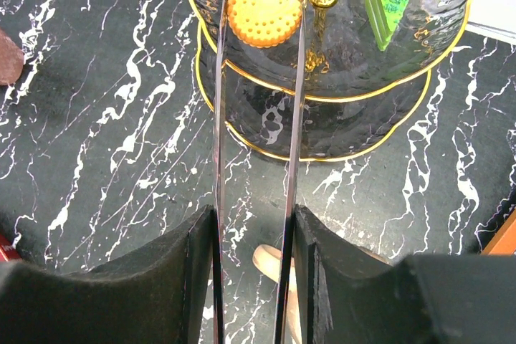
Q1. Suppose the arm on whichever side of the frame is closer handles the green cake slice @ (x=388, y=17). Is that the right-side arm?
A1. yes

Q2. If the green cake slice @ (x=388, y=17) is pushed straight away from the yellow cookie @ (x=264, y=20), which way does the green cake slice @ (x=388, y=17) slide in the image, right or left?
A2. right

